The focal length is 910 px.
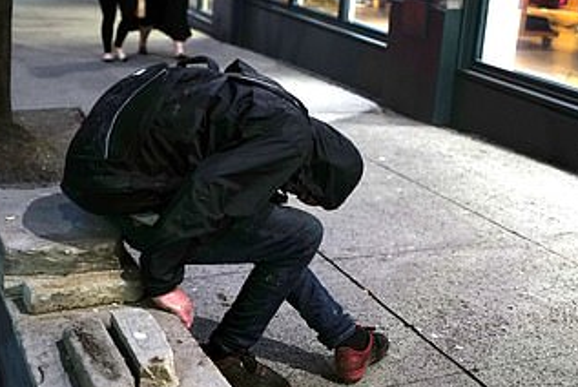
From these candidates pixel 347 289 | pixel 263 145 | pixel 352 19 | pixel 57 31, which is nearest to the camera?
pixel 263 145

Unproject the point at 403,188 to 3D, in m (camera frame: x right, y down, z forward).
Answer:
(0.78, -0.04, 6.25)

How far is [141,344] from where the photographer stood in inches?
105

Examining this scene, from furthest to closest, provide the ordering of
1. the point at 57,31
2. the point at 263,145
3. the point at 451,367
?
the point at 57,31 > the point at 451,367 > the point at 263,145

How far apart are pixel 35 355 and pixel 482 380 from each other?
75.2 inches

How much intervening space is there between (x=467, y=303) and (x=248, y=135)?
6.65 feet

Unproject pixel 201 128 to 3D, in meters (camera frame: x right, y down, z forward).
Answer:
(-0.28, -0.21, 2.91)

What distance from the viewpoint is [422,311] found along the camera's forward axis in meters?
4.41

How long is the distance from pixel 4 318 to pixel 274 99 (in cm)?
119

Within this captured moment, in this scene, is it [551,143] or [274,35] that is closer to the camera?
[551,143]

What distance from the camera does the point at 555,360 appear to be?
3.99m

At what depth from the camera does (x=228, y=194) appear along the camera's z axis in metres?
2.83

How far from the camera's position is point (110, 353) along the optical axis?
8.64 ft

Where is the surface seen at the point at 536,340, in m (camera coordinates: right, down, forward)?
(1.10, 0.65, 4.17)

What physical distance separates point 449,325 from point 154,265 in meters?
1.79

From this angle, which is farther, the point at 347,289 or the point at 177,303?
the point at 347,289

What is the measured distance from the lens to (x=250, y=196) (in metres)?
2.87

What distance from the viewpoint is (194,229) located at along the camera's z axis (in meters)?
2.82

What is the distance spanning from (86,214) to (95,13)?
1250cm

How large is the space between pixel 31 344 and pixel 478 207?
379 centimetres

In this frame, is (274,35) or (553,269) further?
(274,35)

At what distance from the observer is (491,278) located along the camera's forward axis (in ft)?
15.9

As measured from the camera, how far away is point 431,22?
7.91 m
